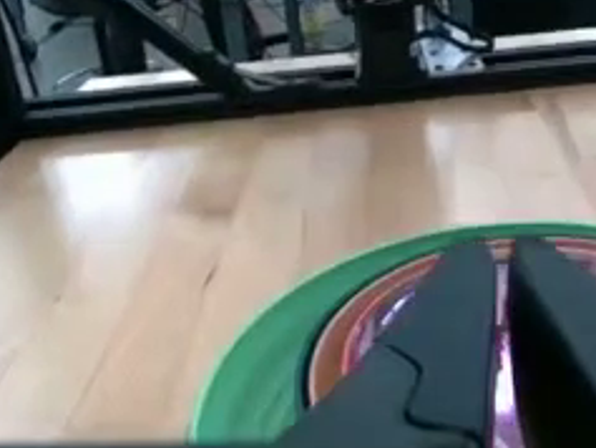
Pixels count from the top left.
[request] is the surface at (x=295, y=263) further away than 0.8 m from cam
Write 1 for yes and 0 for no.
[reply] 0
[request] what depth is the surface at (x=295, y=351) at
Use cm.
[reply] about 36.3 cm
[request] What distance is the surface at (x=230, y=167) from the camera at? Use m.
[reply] about 0.666 m
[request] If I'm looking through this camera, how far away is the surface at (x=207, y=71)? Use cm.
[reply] about 78.1 cm
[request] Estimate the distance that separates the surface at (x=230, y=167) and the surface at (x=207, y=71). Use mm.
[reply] about 154 mm
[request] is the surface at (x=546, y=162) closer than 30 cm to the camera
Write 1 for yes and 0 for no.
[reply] 0
